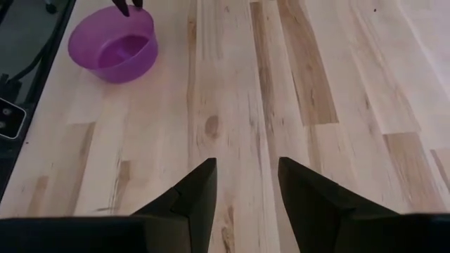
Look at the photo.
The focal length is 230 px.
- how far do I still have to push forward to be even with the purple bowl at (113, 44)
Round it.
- Estimated 29cm.
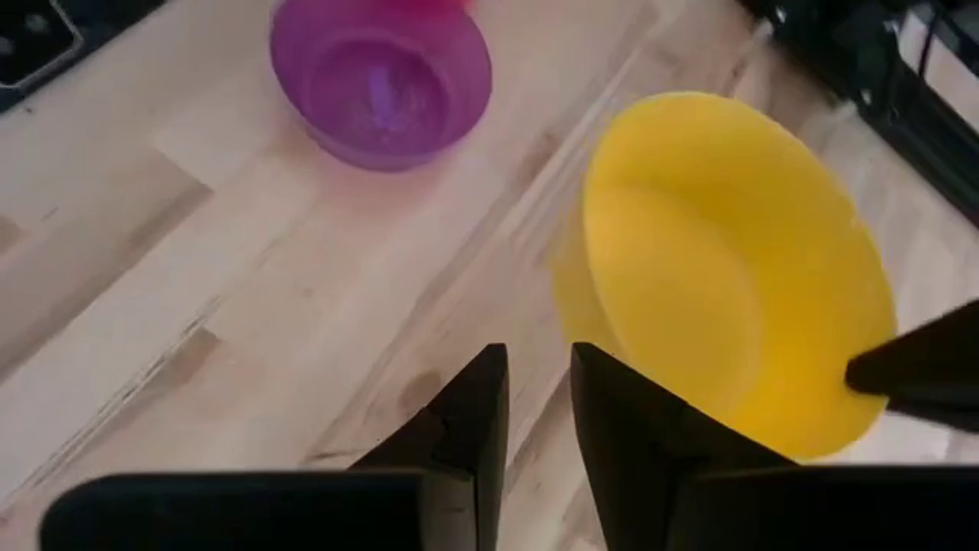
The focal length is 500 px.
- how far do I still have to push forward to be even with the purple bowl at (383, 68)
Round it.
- Estimated 25cm.
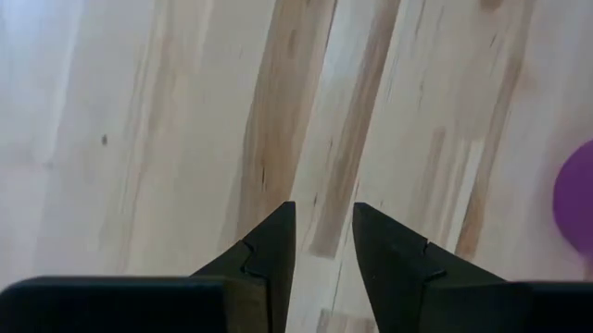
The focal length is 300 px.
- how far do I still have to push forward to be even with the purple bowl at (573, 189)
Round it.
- Estimated 10cm.
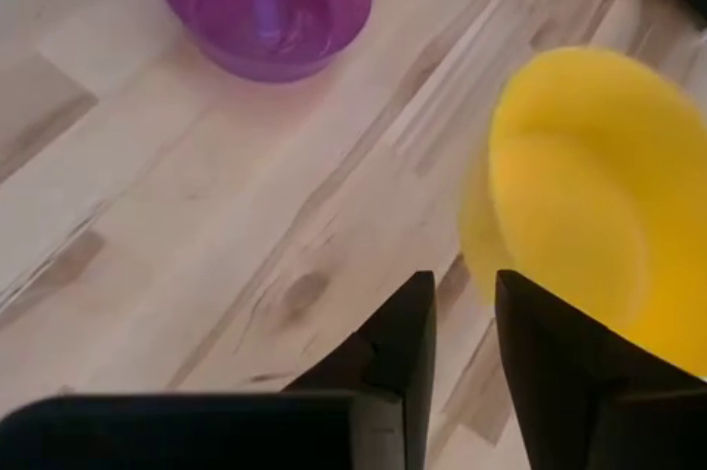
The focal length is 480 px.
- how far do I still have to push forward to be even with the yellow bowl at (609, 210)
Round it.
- Estimated 9cm.
